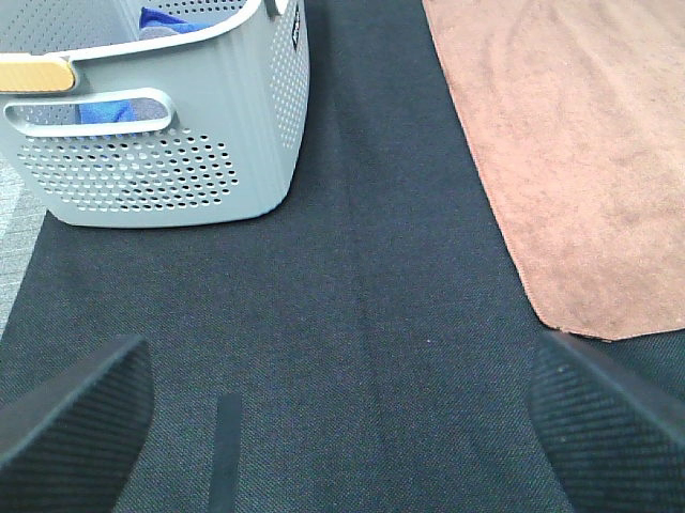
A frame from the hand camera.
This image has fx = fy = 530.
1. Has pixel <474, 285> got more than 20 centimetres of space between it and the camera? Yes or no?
Yes
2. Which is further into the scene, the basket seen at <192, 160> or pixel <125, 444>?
The basket seen at <192, 160>
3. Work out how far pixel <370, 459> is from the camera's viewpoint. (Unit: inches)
About 13.4 inches
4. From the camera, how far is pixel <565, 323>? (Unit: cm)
About 38.7 centimetres
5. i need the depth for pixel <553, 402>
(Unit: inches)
About 4.3 inches
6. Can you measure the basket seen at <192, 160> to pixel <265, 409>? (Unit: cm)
About 19.6 centimetres
